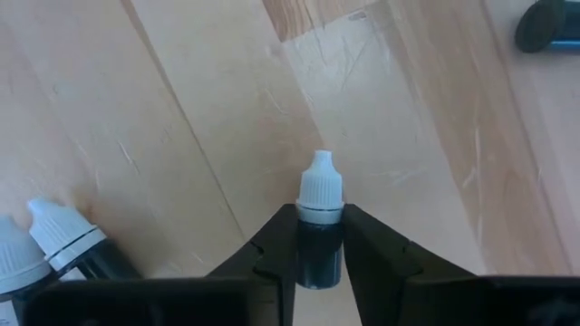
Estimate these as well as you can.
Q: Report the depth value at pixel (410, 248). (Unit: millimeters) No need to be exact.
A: 70
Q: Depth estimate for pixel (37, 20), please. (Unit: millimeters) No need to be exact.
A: 104
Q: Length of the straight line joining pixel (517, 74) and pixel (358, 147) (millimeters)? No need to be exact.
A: 70
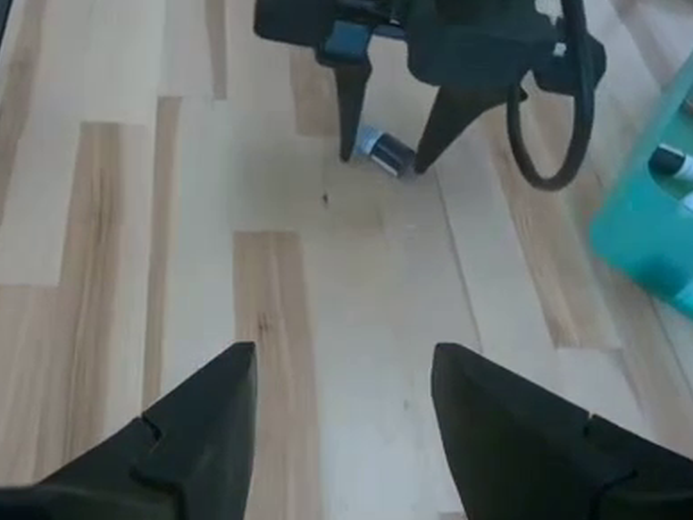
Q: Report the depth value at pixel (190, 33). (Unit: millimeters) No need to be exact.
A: 393
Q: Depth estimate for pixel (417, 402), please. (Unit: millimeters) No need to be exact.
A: 295
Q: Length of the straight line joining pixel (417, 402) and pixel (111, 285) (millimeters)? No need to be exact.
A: 165
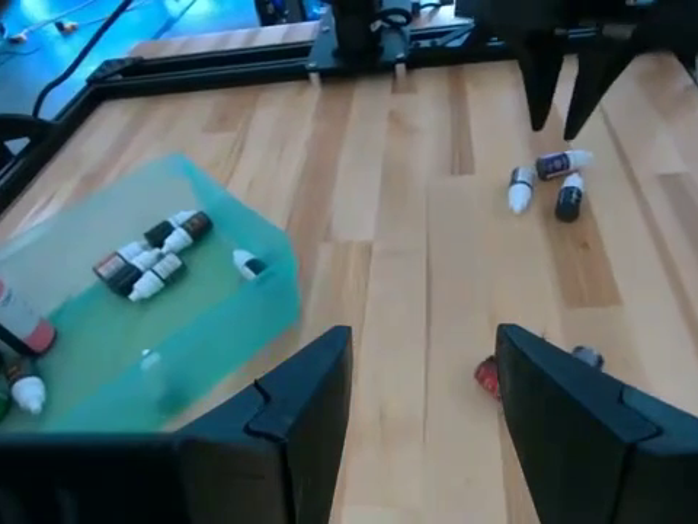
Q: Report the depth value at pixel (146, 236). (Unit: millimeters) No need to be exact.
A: 419
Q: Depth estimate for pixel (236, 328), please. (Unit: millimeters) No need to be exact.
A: 306
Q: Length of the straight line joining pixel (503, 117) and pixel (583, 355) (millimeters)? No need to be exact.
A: 297
